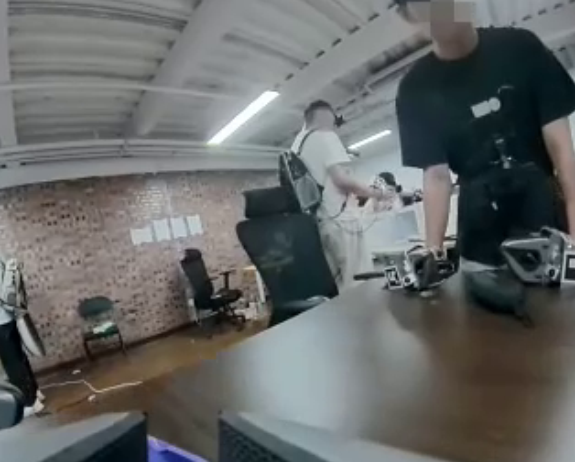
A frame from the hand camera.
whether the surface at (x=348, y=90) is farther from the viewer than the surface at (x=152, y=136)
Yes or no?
Yes
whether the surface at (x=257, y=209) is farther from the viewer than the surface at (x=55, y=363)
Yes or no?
No
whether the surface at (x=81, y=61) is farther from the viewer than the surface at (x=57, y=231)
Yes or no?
No
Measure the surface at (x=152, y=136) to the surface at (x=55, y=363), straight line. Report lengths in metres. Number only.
3.45
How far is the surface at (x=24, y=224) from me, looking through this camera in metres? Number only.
2.25
